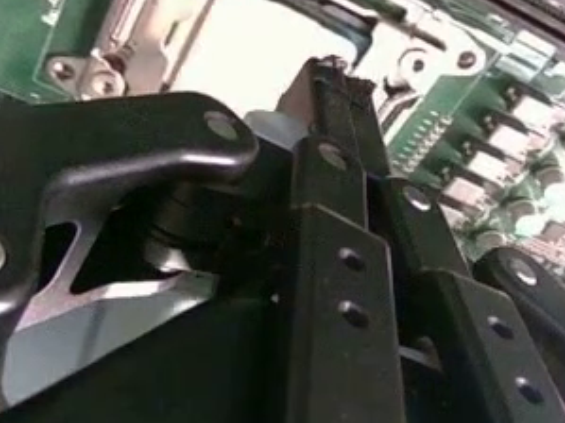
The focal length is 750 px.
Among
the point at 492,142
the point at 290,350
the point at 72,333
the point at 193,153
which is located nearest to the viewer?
the point at 290,350

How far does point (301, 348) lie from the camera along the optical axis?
0.076 meters

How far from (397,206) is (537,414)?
0.047m

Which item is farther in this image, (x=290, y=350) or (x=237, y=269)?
(x=237, y=269)

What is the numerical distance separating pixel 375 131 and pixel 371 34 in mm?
50

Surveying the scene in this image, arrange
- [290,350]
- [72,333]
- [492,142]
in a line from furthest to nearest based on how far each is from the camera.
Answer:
[72,333], [492,142], [290,350]

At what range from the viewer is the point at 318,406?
2.73 inches

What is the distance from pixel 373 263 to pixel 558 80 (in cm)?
12.9

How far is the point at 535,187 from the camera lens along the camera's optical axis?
0.730ft

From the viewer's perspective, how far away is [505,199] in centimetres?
22.6

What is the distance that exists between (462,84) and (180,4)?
78 millimetres

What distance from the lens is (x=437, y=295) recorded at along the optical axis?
99 millimetres

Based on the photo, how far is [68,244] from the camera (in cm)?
9.8

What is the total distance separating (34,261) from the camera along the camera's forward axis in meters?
0.076

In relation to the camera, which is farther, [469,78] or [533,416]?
[469,78]

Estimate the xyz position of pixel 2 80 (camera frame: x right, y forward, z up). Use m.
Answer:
(-0.079, 0.208, 0.037)

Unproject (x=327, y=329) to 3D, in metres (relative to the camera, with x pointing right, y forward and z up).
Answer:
(0.005, 0.080, -0.012)

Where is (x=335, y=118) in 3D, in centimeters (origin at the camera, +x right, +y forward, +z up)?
(1.0, 14.3, 1.8)

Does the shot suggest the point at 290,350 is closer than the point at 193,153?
Yes

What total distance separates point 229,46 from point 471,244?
0.103 m

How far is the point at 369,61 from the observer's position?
0.627ft

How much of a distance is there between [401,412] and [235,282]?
39mm

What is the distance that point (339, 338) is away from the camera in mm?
79
